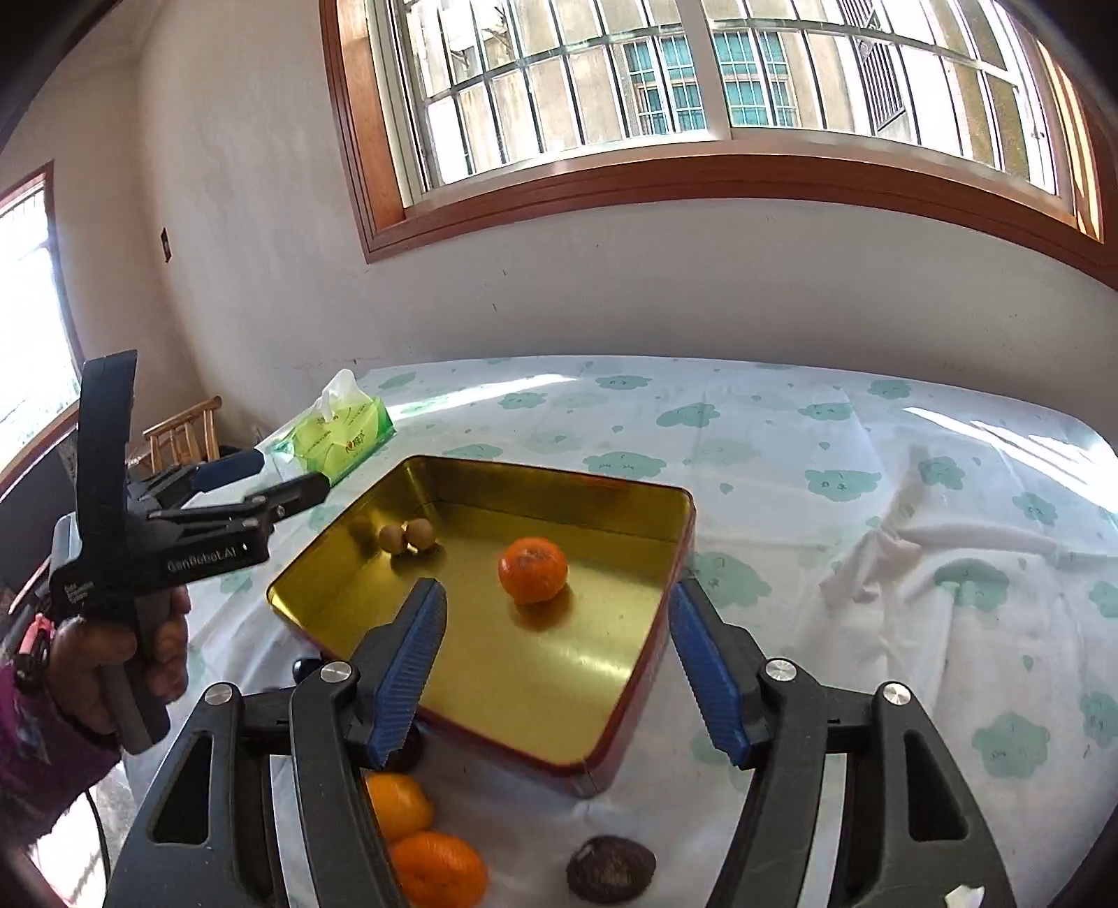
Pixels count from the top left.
Could you figure out which of the wrinkled dark fruit at pixel 402,761 and the orange at pixel 533,566 is farther away? Answer in a sentence.
Answer: Between the wrinkled dark fruit at pixel 402,761 and the orange at pixel 533,566, the one lying at greater depth is the orange.
What gripper opening do I need for the orange at pixel 533,566 (mm)? Tell me briefly.
Answer: The width of the orange at pixel 533,566 is 41 mm.
